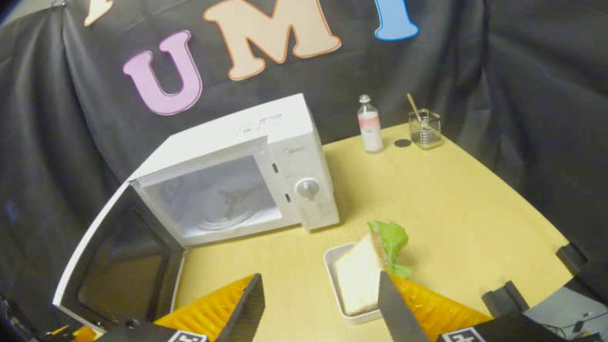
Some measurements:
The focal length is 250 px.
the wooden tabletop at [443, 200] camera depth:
19 inches
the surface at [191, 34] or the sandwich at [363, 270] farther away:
the surface at [191, 34]
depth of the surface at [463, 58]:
27 inches
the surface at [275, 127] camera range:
18 inches
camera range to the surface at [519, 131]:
26 inches
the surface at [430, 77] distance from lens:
29 inches
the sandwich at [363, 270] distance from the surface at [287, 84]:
26 inches
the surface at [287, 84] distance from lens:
29 inches
